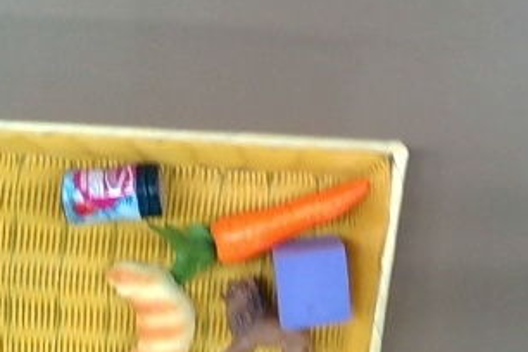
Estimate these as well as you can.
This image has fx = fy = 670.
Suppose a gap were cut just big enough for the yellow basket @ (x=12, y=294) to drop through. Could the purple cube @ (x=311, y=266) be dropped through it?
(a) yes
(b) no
a
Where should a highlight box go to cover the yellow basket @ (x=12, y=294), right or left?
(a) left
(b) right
a
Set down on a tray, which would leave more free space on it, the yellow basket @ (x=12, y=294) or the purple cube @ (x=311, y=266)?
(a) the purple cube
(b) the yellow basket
a
